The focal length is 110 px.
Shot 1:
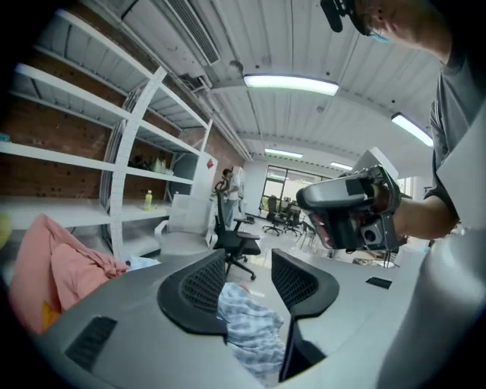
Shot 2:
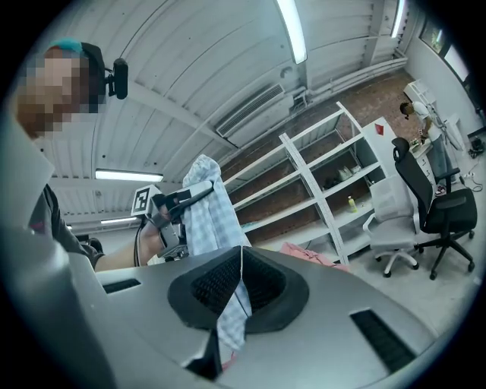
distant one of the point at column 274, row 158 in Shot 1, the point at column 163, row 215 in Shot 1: The point at column 274, row 158 in Shot 1.
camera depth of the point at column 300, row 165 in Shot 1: 15.8 ft.
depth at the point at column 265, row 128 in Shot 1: 9.8 ft.
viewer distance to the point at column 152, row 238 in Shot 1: 4.0 ft.
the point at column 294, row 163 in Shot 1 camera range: 16.0 ft.
